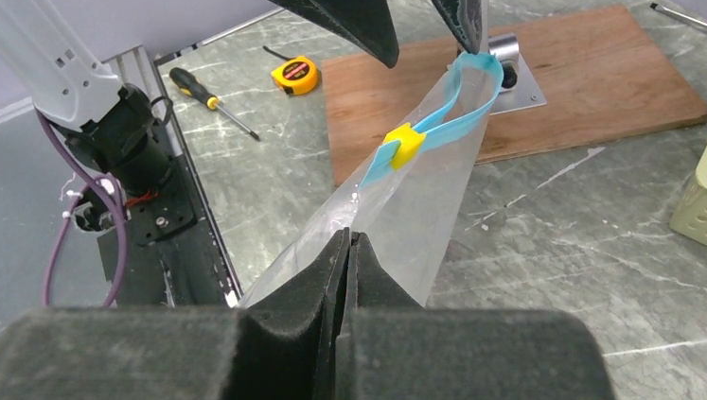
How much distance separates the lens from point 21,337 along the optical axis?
33mm

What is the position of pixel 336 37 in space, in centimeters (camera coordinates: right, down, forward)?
(-2.6, -25.5, 63.7)

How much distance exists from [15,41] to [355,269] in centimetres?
37.5

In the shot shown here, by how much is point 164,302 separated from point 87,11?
1.599ft

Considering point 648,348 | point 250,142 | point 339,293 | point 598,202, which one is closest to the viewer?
point 339,293

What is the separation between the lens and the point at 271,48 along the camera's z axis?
0.65 metres

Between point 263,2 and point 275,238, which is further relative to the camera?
point 263,2

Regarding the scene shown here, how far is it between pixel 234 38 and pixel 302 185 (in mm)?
335

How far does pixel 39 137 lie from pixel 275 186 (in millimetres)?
397

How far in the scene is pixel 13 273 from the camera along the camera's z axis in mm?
493

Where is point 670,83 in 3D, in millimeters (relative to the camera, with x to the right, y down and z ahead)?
(385, -141, 478)

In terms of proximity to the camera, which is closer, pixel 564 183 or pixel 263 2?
pixel 564 183

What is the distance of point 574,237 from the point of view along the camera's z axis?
410 mm

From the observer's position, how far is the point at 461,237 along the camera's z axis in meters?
0.43

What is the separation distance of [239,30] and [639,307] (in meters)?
0.70

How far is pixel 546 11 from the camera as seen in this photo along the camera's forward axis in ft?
1.95

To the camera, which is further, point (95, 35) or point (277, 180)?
point (95, 35)

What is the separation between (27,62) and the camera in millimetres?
341

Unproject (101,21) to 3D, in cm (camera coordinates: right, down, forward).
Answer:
(-39.8, -28.3, 64.8)

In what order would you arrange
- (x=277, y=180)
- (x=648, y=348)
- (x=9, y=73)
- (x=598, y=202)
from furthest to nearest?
(x=9, y=73) > (x=277, y=180) > (x=598, y=202) > (x=648, y=348)

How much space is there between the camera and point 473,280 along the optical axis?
404 mm

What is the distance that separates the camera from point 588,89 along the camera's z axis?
49.2cm

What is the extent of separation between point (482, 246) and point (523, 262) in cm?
4.3
